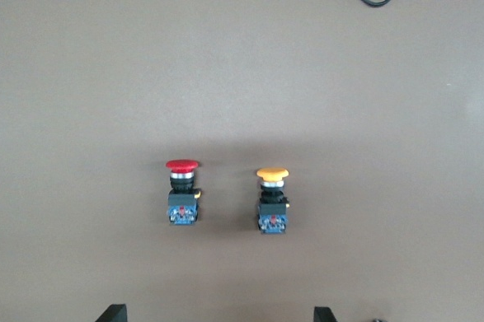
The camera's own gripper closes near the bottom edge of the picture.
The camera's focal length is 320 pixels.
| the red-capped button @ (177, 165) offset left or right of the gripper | Left by 6.6cm. |
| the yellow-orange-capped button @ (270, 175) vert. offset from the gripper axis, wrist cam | Up by 6.2cm. |
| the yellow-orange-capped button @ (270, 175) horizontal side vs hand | Right. |
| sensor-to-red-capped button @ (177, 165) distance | 37.9cm. |
